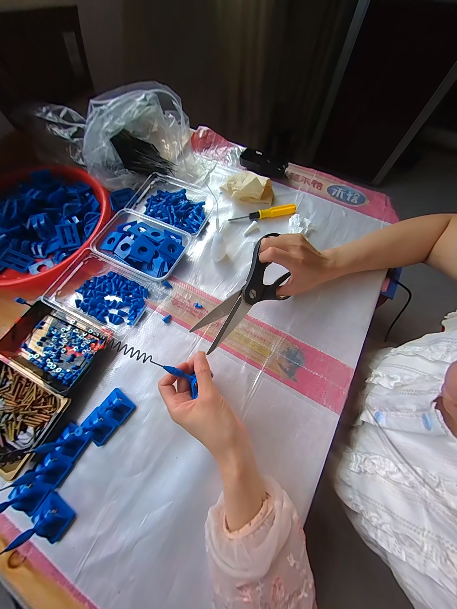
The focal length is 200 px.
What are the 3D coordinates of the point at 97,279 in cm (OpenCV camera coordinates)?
(-25.1, -4.9, 37.9)

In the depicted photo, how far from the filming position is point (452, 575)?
154 millimetres

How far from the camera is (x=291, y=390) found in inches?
12.08

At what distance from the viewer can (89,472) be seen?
27.6 cm

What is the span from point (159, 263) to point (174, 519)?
372mm

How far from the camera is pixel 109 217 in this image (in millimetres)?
404

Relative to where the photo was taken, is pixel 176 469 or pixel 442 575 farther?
pixel 176 469

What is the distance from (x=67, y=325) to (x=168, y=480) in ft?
0.975

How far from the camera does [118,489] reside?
0.269 m

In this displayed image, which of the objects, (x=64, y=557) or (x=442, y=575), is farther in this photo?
(x=64, y=557)

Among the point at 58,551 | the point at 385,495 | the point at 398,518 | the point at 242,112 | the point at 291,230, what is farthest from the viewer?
the point at 242,112

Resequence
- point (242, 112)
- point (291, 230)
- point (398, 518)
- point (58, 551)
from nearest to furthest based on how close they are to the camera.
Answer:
point (398, 518) → point (58, 551) → point (291, 230) → point (242, 112)

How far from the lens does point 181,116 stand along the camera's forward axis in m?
0.454

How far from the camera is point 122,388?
1.034 feet

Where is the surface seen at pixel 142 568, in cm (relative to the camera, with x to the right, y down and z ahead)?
(-10.3, 31.6, 23.7)

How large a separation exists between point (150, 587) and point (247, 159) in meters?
0.720

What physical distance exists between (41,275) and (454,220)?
2.410 feet

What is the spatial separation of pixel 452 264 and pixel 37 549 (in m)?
0.729

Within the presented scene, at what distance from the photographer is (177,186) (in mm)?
443

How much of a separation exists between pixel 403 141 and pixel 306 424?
233.9 centimetres

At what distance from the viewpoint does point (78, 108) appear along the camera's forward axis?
515 mm

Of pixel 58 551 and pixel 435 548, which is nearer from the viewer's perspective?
pixel 435 548

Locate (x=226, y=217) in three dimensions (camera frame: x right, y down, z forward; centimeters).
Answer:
(-0.4, -18.8, 42.8)
